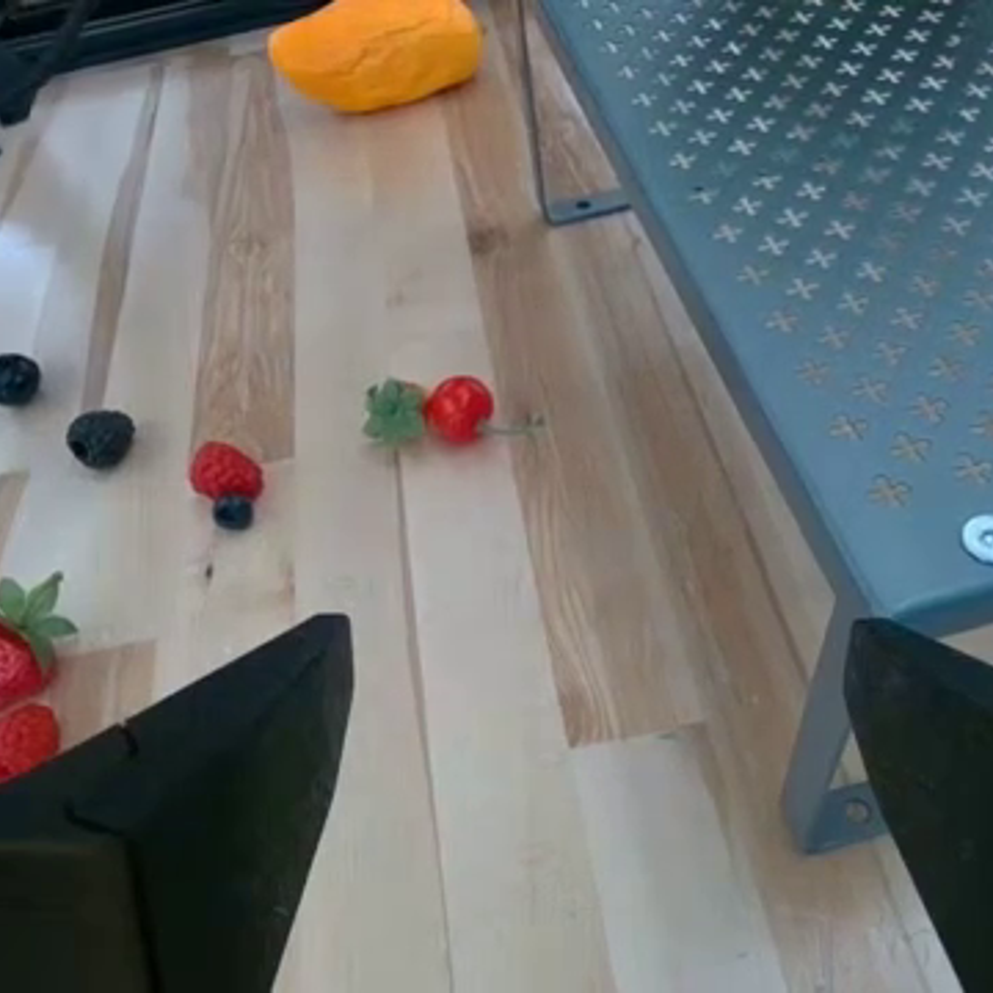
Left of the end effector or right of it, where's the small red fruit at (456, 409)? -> My answer: left.
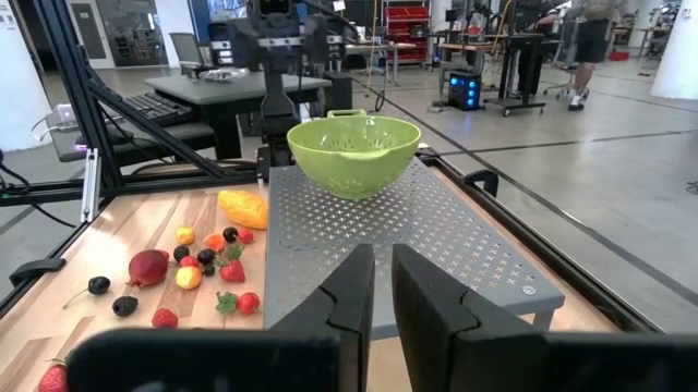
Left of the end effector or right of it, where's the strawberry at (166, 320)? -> My answer: left.
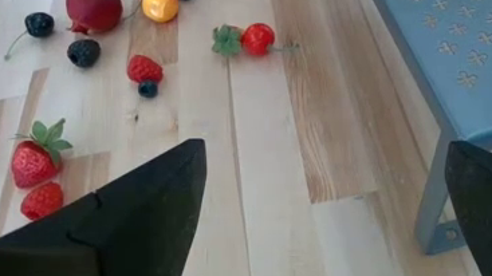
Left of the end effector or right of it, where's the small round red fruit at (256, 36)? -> My answer: left.
